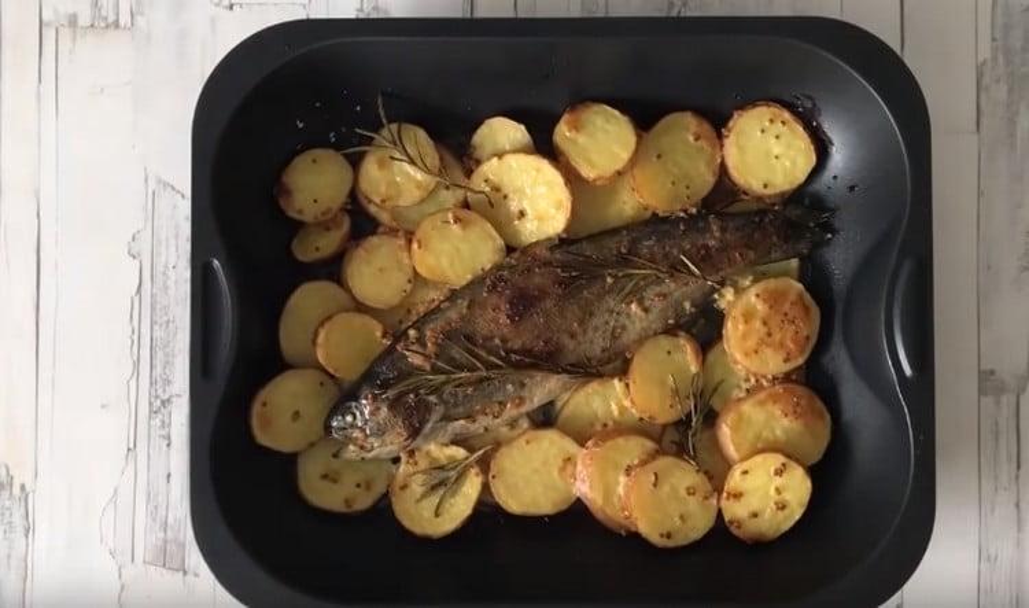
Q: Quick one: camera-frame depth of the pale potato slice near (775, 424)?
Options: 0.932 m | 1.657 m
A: 0.932 m
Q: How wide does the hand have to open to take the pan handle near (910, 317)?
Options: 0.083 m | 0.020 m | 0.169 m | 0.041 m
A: 0.020 m
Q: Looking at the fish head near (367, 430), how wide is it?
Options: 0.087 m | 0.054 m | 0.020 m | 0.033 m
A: 0.033 m
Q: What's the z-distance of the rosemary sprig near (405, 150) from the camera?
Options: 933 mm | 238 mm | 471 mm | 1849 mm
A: 933 mm
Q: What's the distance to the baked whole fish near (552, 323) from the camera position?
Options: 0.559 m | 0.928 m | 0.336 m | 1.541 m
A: 0.928 m
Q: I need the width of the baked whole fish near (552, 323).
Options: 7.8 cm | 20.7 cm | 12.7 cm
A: 7.8 cm
